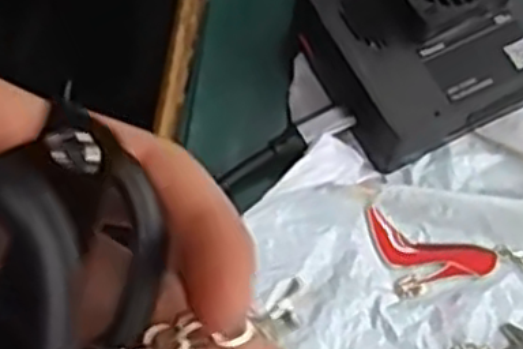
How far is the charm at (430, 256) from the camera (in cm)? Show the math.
Endpoints: (365, 218), (497, 268)
True size ~ 4.8 cm
Apparent size = sqrt((497 - 365)**2 + (268 - 218)**2) = 141 px
Focal length ~ 900 px
Depth = focal length * true size / apparent size = 900 * 4.8 / 141 = 30.6 cm
